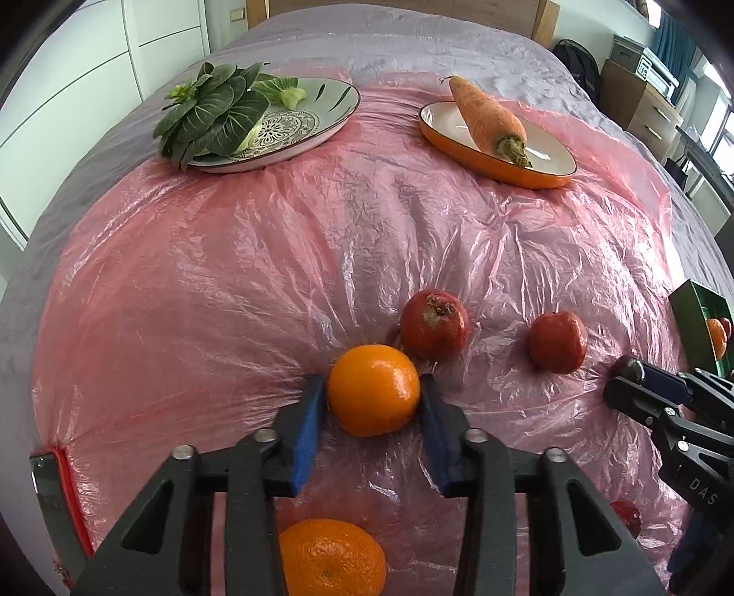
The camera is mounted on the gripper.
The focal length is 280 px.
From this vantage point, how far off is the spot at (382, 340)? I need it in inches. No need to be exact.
5
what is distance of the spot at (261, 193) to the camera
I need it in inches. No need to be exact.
6
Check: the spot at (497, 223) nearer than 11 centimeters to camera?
No.
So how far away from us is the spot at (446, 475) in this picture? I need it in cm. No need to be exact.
7
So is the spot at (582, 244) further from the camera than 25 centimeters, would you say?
No.
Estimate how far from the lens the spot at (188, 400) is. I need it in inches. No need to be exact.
4
